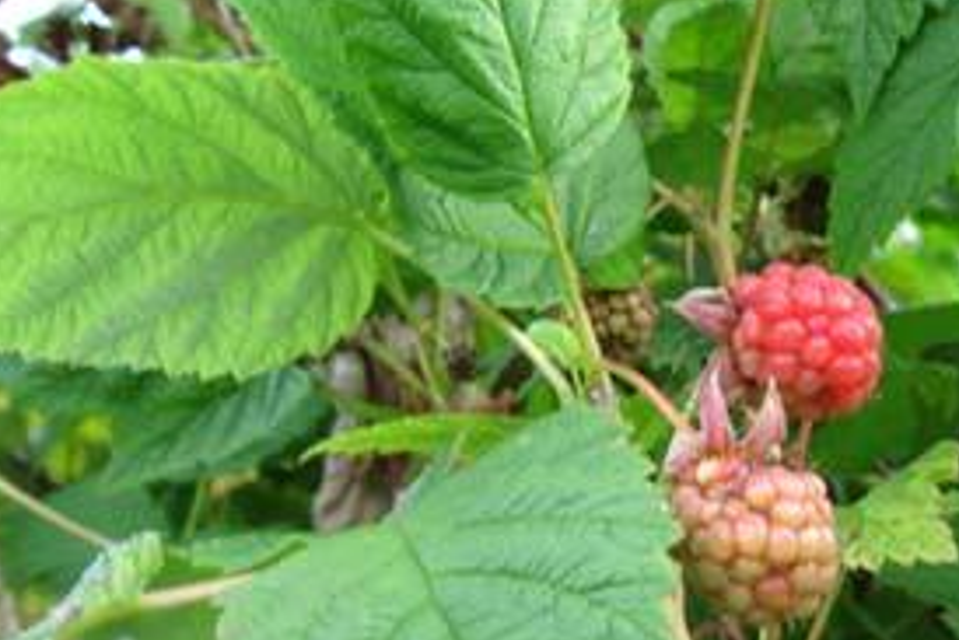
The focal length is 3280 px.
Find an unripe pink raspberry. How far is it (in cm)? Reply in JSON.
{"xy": [750, 519], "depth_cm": 34.5}
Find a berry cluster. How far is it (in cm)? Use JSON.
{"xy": [750, 477], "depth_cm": 35.1}
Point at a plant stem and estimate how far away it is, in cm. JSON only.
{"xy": [757, 15], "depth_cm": 43.3}
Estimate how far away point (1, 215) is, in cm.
37.4
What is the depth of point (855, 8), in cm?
44.5
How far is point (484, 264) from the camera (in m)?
0.395
